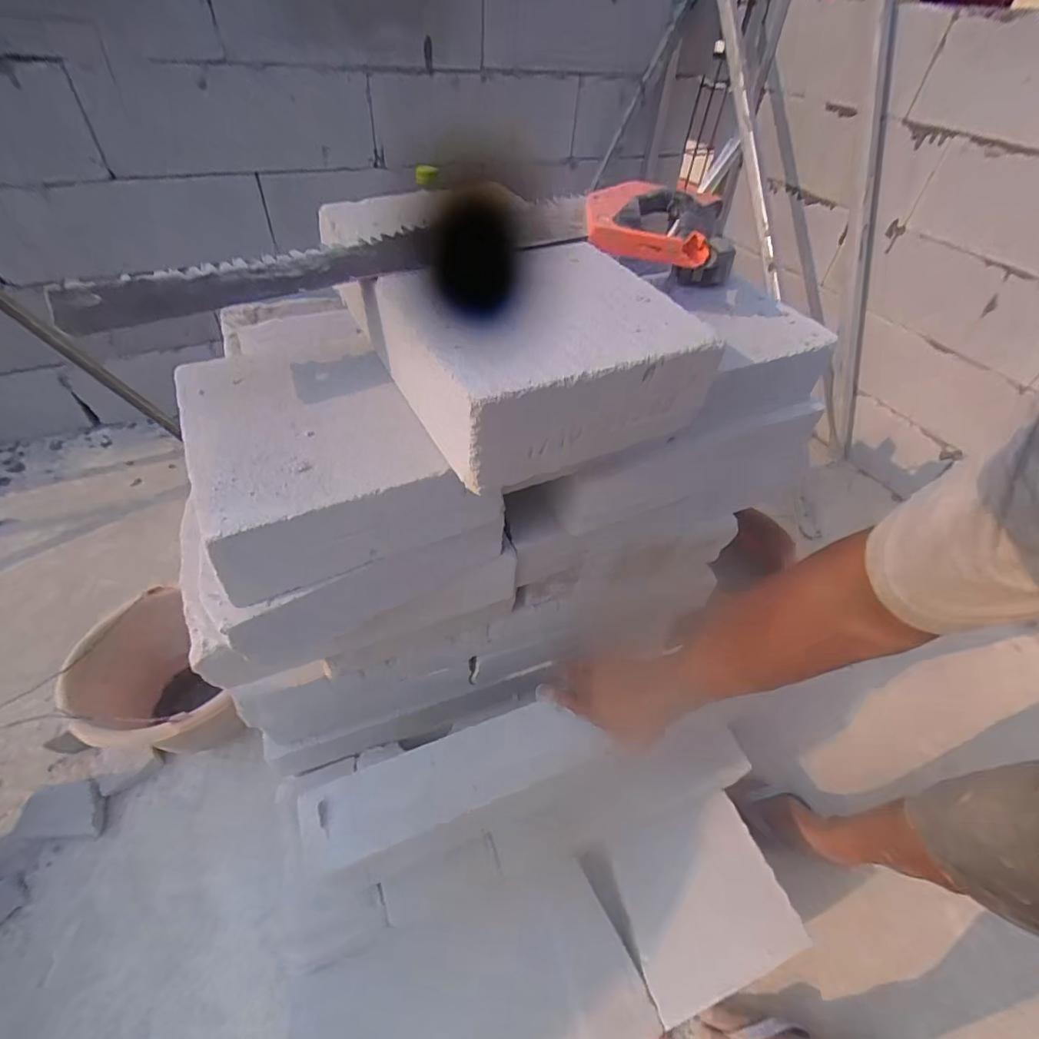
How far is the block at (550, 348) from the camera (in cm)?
42.2
